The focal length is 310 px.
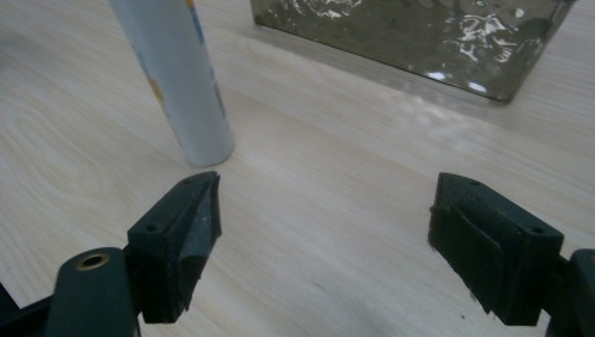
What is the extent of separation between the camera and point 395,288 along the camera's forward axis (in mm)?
151

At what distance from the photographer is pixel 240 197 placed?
190 millimetres

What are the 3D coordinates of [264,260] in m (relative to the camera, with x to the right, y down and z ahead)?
(-0.017, 0.049, 0.164)

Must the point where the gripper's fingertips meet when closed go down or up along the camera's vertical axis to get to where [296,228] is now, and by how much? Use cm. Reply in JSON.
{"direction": "down", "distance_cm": 2.8}

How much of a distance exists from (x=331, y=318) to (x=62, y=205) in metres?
0.179

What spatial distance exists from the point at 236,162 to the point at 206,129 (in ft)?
0.109

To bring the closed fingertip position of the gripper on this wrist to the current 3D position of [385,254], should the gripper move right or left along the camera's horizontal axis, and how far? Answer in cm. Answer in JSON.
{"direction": "right", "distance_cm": 3.8}

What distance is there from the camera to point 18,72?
0.963ft

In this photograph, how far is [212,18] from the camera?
34.1 cm

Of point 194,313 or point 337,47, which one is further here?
point 337,47

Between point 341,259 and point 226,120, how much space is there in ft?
0.364

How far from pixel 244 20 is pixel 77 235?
10.47 inches

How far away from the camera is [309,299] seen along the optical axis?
0.150 metres

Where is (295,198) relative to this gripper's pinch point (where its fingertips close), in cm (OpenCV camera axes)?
(-1.0, 1.2, 7.5)

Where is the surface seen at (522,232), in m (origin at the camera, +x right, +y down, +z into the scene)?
(0.049, 0.014, 0.065)

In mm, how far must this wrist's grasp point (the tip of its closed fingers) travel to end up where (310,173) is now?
87

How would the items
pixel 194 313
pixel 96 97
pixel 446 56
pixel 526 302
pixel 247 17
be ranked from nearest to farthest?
pixel 526 302, pixel 194 313, pixel 446 56, pixel 96 97, pixel 247 17

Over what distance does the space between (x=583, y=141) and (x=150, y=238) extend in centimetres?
26.6

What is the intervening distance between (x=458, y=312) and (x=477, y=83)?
0.167m

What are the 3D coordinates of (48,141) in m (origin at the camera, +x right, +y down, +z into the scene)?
(-0.190, -0.021, 0.231)

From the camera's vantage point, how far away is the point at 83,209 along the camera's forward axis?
0.190 metres

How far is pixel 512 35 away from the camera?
19.2 cm

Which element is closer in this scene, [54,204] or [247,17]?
[54,204]

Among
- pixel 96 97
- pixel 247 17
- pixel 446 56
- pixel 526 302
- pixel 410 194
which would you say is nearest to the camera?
pixel 526 302

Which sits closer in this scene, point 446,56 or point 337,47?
point 446,56

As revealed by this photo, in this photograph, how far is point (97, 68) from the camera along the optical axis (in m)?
0.291

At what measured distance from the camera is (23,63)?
11.92 inches
